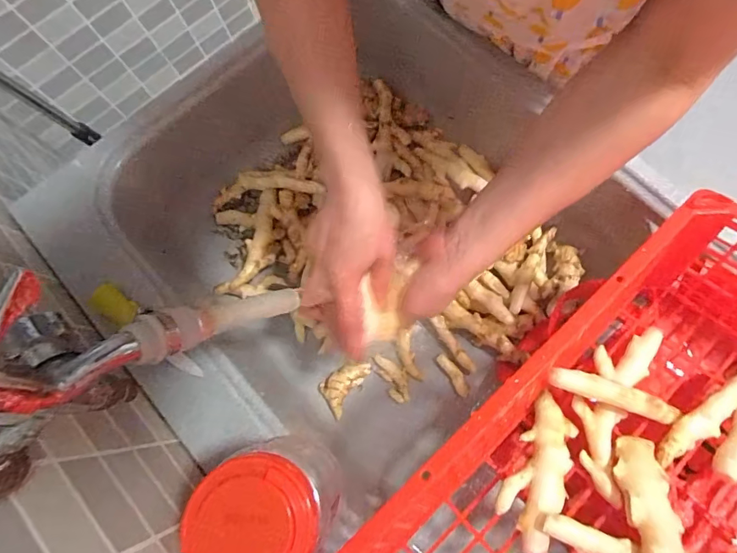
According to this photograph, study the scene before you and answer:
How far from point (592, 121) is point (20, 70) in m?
0.910

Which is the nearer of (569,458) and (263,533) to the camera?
(263,533)

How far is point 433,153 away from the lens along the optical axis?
2.131 ft

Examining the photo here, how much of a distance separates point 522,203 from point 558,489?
24.1 centimetres

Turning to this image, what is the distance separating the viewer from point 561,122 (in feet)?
1.106

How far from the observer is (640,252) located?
33.1cm

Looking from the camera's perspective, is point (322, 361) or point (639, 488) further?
point (322, 361)

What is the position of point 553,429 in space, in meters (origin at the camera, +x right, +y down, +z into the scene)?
(0.165, 0.136, 0.379)

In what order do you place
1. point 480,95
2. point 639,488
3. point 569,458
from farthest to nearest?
point 480,95
point 569,458
point 639,488

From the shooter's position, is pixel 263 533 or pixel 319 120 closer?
pixel 263 533

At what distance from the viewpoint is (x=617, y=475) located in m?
0.349

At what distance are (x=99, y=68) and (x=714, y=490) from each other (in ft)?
3.638

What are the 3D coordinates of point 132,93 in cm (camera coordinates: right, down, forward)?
(-48.5, -37.9, 95.2)

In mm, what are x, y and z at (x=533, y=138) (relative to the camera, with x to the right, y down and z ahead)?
(139, -116, 358)

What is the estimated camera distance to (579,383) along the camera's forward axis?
0.333 m

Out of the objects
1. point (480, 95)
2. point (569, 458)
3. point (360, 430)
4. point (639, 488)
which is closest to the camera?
point (639, 488)

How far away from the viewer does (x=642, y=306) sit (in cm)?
43.7

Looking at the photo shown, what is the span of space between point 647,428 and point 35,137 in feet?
3.413

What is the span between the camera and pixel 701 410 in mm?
363

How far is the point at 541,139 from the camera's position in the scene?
35.1 centimetres

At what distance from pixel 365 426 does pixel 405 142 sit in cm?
40.3

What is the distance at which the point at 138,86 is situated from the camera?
0.944m

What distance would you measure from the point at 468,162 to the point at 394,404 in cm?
35.9
